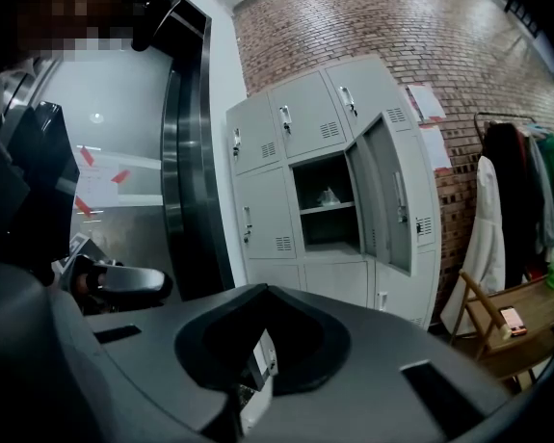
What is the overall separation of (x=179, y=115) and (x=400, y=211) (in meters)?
1.167

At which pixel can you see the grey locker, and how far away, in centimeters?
(256, 139), 66.6 centimeters

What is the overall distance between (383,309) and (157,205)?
1.149 m

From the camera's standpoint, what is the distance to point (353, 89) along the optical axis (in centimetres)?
44.9

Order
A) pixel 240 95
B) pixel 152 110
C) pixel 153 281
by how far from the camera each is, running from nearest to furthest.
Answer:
pixel 153 281 < pixel 152 110 < pixel 240 95

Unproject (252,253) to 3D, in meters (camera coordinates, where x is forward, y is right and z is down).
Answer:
(0.745, -0.125, 0.170)

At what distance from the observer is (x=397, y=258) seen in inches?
13.61

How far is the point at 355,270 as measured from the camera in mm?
550

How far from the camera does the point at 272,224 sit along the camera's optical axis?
0.682 meters

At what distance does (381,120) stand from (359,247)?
1.718 ft

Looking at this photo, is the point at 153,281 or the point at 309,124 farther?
the point at 309,124

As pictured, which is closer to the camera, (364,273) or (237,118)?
(364,273)

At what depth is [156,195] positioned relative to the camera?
1.910ft

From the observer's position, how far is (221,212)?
0.707 metres

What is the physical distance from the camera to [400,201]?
0.306 m

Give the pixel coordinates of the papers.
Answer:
[425, 101]

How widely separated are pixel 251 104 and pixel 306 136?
15.48 inches

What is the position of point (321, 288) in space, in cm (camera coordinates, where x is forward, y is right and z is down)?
(61.5, 19.9, 30.2)

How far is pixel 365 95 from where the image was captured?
0.435 metres
